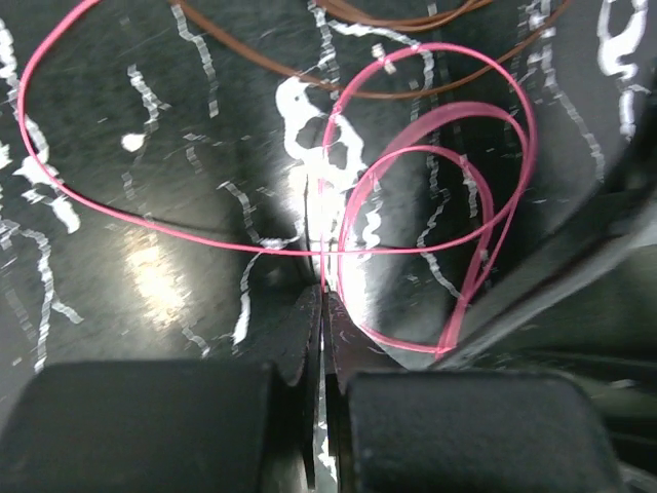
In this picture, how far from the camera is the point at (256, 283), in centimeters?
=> I'd say 14.8cm.
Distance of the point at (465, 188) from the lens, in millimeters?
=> The depth is 157mm.
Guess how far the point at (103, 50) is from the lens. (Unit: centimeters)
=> Estimated at 12.5cm.
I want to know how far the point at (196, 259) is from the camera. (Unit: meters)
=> Looks like 0.142m.
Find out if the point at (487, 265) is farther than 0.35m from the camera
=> No
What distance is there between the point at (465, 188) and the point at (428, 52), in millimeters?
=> Close to 52mm.
